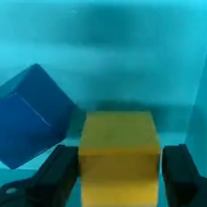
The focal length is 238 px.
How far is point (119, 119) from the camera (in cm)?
17.6
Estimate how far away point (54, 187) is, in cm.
10.2
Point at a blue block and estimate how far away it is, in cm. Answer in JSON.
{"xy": [18, 115], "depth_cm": 15.4}
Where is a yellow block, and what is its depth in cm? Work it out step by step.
Pixel: (119, 149)
Edge pixels: (79, 162), (158, 162)
Span in the image = 158 - 79 = 79 px
Physical span: about 4.6 cm
Distance = focal length * physical span / span in the image = 238 * 4.6 / 79 = 13.9 cm
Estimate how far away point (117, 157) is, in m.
0.136
